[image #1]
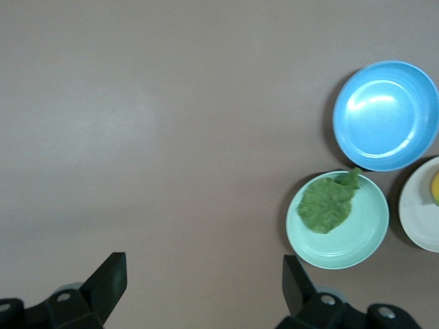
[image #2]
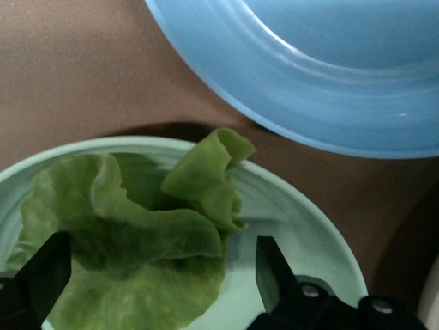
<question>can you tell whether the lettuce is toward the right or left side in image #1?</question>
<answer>right</answer>
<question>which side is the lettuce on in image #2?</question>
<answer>left</answer>
